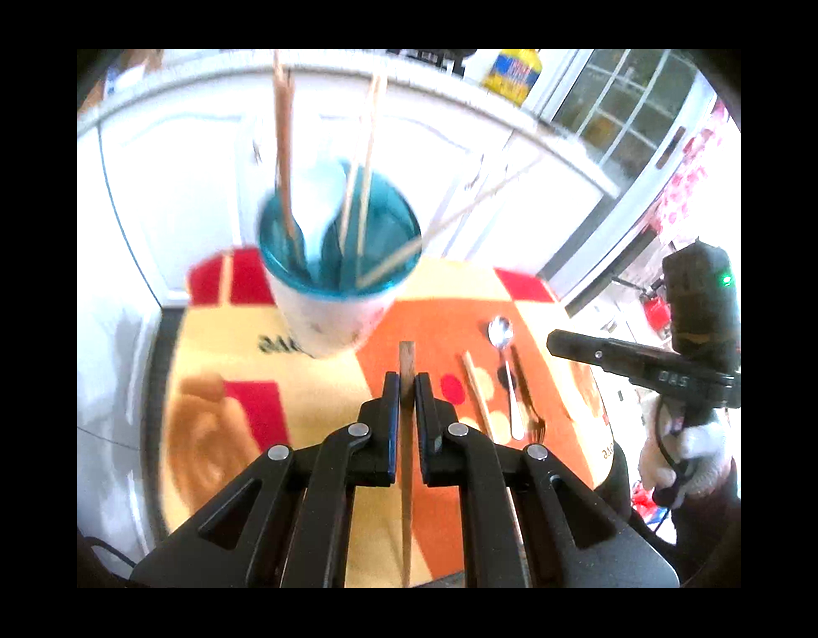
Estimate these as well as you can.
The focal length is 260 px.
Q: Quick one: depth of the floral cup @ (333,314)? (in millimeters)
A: 161 millimeters.
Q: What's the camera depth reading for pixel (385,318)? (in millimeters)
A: 289 millimeters.
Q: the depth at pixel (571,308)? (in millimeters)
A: 1080 millimeters.
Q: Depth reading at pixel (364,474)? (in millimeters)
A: 67 millimeters.
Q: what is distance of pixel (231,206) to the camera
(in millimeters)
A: 410 millimeters.
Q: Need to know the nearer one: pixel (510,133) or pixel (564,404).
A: Pixel (564,404).
